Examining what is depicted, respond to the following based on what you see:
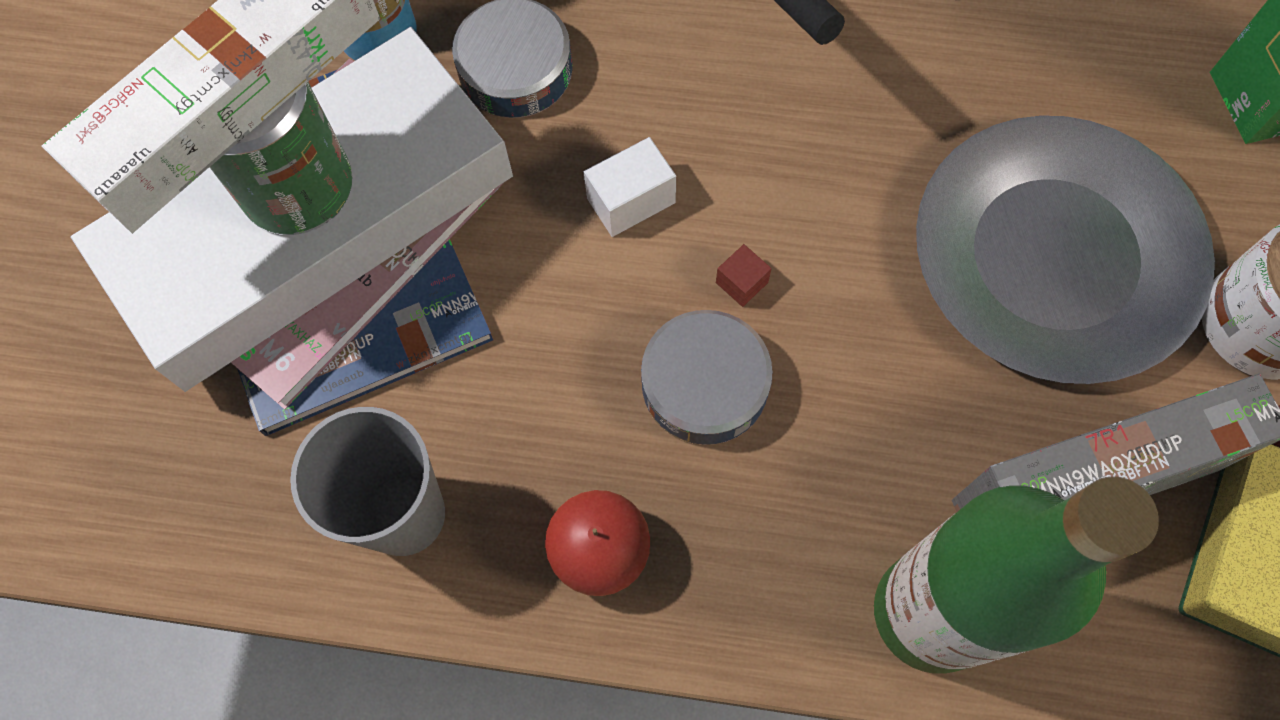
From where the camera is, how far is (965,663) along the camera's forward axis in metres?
0.62

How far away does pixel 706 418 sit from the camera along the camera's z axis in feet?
2.36

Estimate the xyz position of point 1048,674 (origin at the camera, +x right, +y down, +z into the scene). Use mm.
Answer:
(252, 194, 697)

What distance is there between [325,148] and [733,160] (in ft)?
0.97

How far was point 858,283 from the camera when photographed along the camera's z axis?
78.5 cm

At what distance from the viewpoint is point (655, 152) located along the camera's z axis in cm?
77.4

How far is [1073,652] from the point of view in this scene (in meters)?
0.70

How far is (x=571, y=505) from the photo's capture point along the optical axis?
0.69m

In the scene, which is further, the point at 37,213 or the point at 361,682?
the point at 361,682

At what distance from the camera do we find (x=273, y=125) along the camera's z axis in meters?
0.62

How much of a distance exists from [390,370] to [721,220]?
25.3 cm

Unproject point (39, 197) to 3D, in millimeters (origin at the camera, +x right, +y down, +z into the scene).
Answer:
(-435, -118, 817)

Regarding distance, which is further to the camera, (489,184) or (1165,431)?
(489,184)

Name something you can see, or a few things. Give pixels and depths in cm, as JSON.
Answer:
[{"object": "cup", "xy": [368, 482], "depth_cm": 72.3}, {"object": "block", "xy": [630, 186], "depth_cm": 76.6}]

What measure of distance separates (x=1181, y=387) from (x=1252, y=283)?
0.09m

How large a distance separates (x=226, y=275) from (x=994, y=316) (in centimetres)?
50.4

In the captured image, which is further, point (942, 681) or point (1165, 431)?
point (942, 681)

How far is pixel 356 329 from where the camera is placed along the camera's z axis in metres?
0.76
